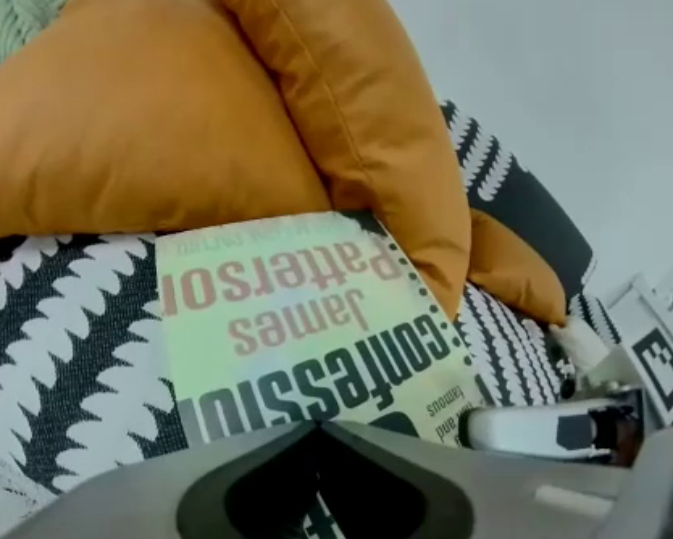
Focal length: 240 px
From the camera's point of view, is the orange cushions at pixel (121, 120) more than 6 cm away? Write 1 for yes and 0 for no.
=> 1
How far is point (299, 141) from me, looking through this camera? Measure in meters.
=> 0.193 m or so.
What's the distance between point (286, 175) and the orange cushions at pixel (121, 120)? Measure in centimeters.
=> I get 12.0 cm.
